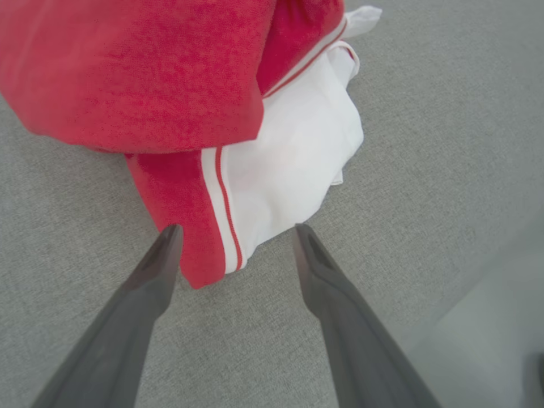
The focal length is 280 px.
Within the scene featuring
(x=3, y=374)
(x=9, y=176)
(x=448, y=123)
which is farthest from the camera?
(x=448, y=123)

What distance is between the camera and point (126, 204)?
0.140 metres

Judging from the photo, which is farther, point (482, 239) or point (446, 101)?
point (446, 101)

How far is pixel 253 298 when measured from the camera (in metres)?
0.136

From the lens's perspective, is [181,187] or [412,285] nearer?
[181,187]

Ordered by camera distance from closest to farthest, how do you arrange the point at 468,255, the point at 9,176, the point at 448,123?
the point at 9,176 → the point at 468,255 → the point at 448,123

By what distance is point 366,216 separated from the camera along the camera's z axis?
17.5 centimetres

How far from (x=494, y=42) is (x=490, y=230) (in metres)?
0.223

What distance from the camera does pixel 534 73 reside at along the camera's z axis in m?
0.288

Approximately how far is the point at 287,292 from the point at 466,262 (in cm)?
12.6

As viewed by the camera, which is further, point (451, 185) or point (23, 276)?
point (451, 185)

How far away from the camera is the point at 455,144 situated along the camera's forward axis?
213mm

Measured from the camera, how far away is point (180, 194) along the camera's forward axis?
0.397ft

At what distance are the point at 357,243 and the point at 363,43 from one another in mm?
172

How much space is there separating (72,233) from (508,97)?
1.155 ft

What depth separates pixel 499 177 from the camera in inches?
8.27

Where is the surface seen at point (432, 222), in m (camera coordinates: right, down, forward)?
(0.104, 0.012, 0.184)

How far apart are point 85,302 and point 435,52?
0.326 metres

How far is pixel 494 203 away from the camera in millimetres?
201

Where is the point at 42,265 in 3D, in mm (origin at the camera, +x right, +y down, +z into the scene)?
(-115, 31, 125)

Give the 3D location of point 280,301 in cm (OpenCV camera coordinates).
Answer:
(0.5, 5.1, 13.9)

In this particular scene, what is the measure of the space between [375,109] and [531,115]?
0.157 meters

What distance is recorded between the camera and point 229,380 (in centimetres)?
12.3
